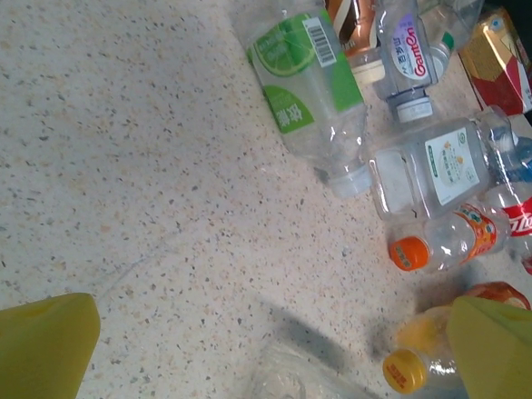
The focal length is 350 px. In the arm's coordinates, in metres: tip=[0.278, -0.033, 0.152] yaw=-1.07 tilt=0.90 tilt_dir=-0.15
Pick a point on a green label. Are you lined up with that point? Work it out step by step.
Green label: at (291, 114)
Where the gripper would land if it went straight down: (125, 279)
Error right in the picture ≈ 0.103 m
Error up in the picture ≈ 0.117 m
Picture right, in the arm's axes = (cos(yaw), sin(yaw)) = (cos(-1.07), sin(-1.07)) = (0.480, -0.877)
Picture up, in the arm's axes = (-sin(yaw), cos(yaw)) = (0.877, 0.480)
Move = error right * picture right + error up * picture up = 0.103 * (0.480, -0.877) + 0.117 * (0.877, 0.480) = (0.152, -0.034) m
New position = tip + move = (0.278, -0.033) + (0.152, -0.034) = (0.430, -0.067) m
Distance to move = sqrt(0.152^2 + (-0.034)^2) = 0.156 m
Lined up (within 0.02 m)? 0.156 >= 0.02, so no
